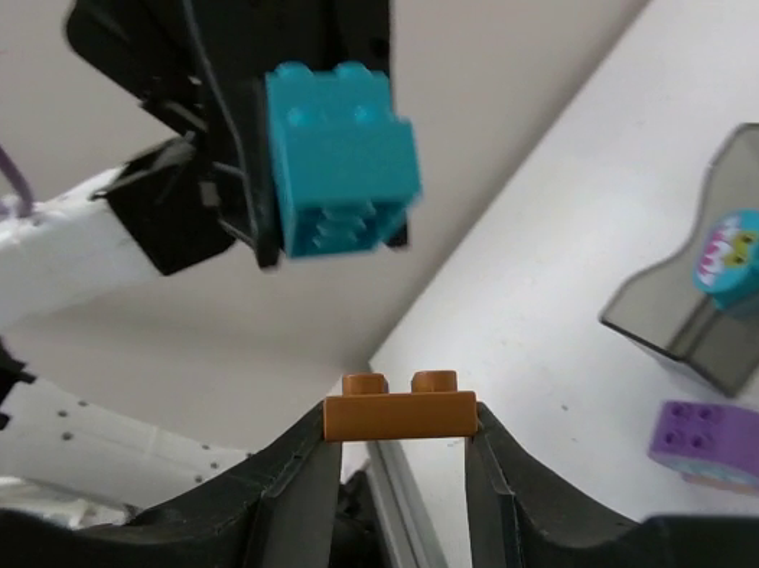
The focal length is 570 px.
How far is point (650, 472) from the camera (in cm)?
37.3
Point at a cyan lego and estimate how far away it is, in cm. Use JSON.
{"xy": [344, 154], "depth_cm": 13.1}
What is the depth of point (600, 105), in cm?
64.0
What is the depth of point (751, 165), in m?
0.381
